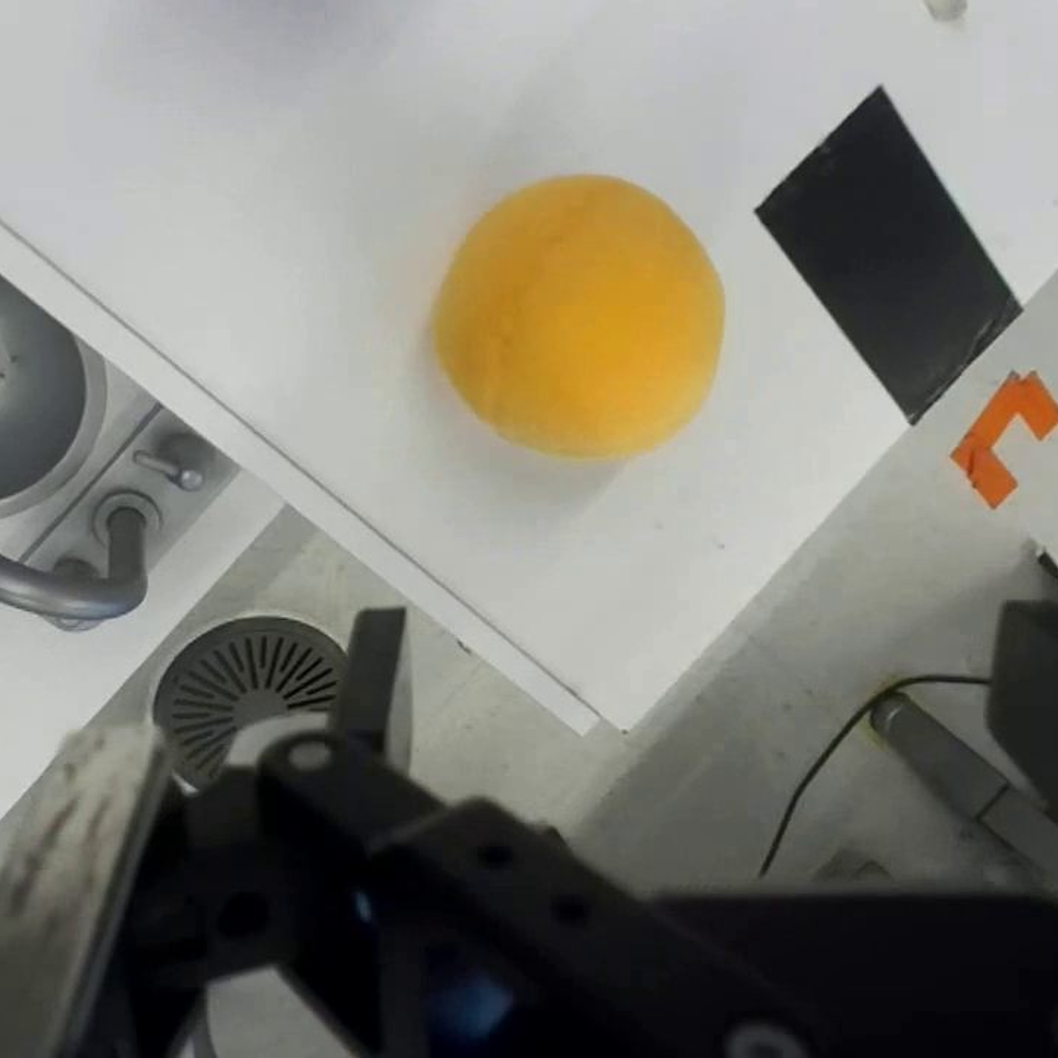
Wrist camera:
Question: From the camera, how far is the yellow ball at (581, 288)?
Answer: Looks like 23.2 centimeters.

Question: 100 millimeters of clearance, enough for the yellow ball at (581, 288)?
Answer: yes

